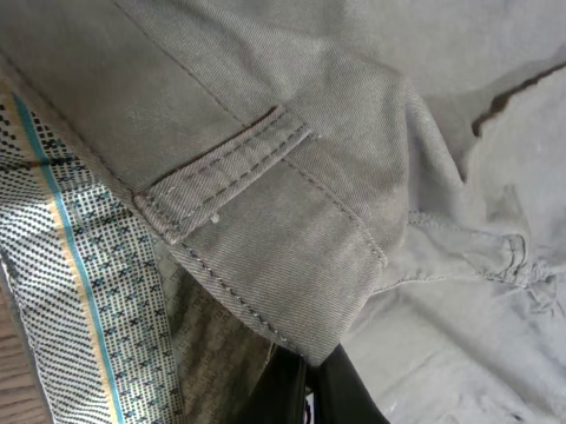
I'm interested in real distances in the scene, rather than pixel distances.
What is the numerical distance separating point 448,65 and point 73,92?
0.580ft

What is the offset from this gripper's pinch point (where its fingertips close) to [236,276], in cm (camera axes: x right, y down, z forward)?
(-1.9, -1.7, 0.9)

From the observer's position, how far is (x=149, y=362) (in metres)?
0.159

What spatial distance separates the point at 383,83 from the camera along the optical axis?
0.588ft

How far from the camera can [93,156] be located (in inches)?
4.60

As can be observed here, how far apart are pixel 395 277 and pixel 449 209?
48 mm

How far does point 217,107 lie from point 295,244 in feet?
0.208

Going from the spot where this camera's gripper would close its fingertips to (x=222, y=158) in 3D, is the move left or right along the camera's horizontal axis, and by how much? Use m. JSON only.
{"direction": "left", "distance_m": 0.027}

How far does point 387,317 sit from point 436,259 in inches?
1.74

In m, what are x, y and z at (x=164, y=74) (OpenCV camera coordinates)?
(-0.041, -0.047, 0.136)

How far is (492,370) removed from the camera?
0.281 m

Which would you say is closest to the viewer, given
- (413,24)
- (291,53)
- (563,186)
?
(291,53)

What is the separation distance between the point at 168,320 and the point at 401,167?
129 millimetres

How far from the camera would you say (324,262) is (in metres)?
0.116

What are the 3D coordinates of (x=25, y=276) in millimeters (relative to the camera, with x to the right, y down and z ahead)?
(-85, 21, 132)

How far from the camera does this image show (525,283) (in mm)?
263

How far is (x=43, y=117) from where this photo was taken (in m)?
0.117

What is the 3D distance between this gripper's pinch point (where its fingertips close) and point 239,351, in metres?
0.089

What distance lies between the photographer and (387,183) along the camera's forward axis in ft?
0.597

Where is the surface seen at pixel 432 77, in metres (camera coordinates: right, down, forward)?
(0.079, -0.071, 0.195)

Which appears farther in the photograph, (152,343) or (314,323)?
(152,343)

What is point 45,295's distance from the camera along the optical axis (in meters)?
0.136

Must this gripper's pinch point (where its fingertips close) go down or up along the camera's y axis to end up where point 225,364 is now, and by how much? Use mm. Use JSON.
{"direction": "down", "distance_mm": 35}

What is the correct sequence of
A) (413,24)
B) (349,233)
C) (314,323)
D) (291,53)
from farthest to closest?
(413,24), (291,53), (349,233), (314,323)

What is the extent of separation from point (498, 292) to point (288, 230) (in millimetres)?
209

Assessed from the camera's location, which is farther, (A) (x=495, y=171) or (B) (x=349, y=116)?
(A) (x=495, y=171)

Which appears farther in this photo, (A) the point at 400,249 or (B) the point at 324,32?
(A) the point at 400,249
